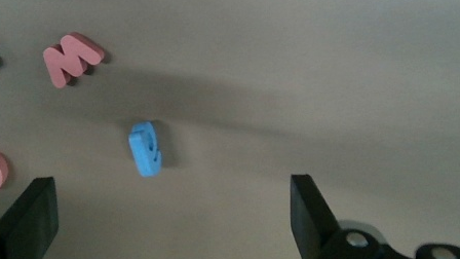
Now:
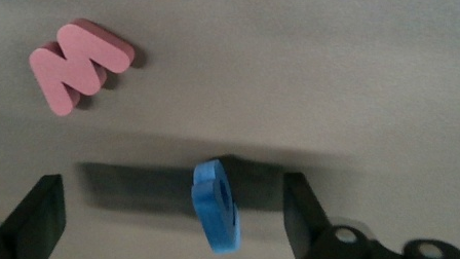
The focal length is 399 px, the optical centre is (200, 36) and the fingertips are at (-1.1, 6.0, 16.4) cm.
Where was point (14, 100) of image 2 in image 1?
[31, 77]
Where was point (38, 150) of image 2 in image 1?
[42, 110]
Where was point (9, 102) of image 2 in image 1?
[28, 78]
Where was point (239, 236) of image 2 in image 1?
[159, 167]
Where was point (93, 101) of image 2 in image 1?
[78, 80]
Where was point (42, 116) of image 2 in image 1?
[47, 88]
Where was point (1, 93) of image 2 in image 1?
[23, 72]
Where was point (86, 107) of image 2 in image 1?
[73, 84]
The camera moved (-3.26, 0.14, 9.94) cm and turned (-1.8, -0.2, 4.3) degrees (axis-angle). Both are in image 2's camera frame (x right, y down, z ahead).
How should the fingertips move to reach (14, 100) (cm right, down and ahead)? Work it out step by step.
Same point in image 1: (31, 77)
Lens distortion: small
With the camera's turn undone = (31, 77) rotated by (1.8, 0.2, -4.3) degrees = (36, 77)
Shift in y = 77 − 100 = -23 px
Pixels from centre = 77 − 36 = 41 px
Depth = (focal length × move down − pixels from centre × move ahead) / shift = (399 × 0.14 − 41 × 9.94) / (-23) = (55.86 − 407.54) / (-23) = -351.68 / (-23) = 15.3 cm
Right of the camera = (x − centre x) × depth / focal length = (14 − 200) × 15.3 / 399 = -7.1 cm
Down from the camera = (y − centre y) × depth / focal length = (100 − 36) × 15.3 / 399 = 2.5 cm
Offset = (right, down, depth) − fingertips = (-7.1, 2.5, 15.3) − (-1.1, 6.0, 16.4) = (-6.0, -3.5, -1.1) cm
Would closing now pinch that exact spot? no
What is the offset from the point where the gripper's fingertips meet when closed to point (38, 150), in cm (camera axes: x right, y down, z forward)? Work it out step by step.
Same point in image 1: (42, 110)
Lens distortion: small
With the camera's turn undone = (42, 110) rotated by (1.8, 0.2, -4.3) degrees = (50, 108)
Shift in y = 108 − 150 = -42 px
Pixels from centre = 108 − 36 = 72 px
Depth = (focal length × move down − pixels from centre × move ahead) / shift = (399 × 0.14 − 72 × 9.94) / (-42) = (55.86 − 715.68) / (-42) = -659.82 / (-42) = 15.7 cm
Right of the camera = (x − centre x) × depth / focal length = (38 − 200) × 15.7 / 399 = -6.4 cm
Down from the camera = (y − centre y) × depth / focal length = (150 − 36) × 15.7 / 399 = 4.5 cm
Offset = (right, down, depth) − fingertips = (-6.4, 4.5, 15.7) − (-1.1, 6.0, 16.4) = (-5.3, -1.5, -0.7) cm
Would closing now pinch that exact spot? no
